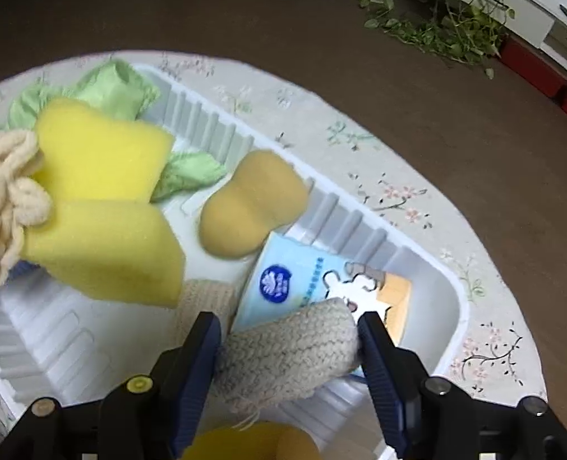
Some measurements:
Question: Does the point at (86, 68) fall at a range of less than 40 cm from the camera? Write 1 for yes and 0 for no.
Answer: 1

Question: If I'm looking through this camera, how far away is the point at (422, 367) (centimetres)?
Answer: 8.3

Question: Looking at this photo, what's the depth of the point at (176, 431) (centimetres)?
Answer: 6.7

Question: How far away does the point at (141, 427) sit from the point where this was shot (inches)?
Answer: 2.5

